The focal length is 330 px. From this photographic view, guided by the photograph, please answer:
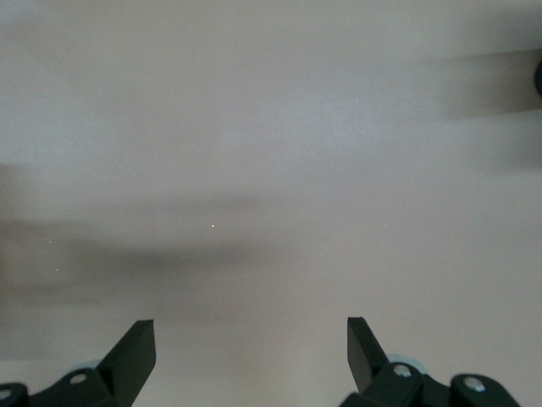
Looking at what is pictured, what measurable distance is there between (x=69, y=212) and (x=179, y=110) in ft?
0.92

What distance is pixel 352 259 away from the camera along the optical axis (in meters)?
0.60

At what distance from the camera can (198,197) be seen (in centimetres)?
59.1

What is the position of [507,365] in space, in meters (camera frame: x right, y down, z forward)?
(0.446, 0.305, 0.618)

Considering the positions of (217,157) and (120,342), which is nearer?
(120,342)

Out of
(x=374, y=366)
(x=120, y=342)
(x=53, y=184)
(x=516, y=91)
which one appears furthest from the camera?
(x=53, y=184)

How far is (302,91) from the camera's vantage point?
55.8 cm

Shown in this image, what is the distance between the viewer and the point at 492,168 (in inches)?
22.25

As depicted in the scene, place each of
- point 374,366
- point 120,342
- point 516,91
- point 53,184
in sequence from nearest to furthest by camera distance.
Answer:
point 374,366 < point 120,342 < point 516,91 < point 53,184

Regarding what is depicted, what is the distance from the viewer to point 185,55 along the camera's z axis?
555mm

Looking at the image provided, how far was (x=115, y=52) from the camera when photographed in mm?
557

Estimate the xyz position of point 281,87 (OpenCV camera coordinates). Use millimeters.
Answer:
(14, -199, 558)

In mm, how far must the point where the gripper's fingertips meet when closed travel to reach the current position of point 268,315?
479

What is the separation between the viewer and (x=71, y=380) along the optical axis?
0.10 m

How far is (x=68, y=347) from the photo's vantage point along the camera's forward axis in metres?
0.64

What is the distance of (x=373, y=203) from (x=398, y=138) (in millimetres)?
120

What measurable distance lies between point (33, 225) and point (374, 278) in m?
0.64

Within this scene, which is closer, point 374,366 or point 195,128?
point 374,366

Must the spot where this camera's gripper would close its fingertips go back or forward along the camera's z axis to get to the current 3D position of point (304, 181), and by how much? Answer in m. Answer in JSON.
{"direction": "forward", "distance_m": 0.415}

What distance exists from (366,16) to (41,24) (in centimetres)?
54.8

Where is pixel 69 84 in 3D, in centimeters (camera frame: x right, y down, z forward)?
(-35.5, -21.1, 56.7)

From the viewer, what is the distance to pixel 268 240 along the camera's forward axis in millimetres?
597

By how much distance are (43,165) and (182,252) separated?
29.6 cm

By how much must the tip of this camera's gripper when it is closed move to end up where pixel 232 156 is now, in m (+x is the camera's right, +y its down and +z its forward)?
(-0.061, -0.145, 0.414)

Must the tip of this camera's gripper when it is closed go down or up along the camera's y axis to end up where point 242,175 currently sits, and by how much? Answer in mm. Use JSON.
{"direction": "up", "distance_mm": 112}

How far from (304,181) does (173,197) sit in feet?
0.78
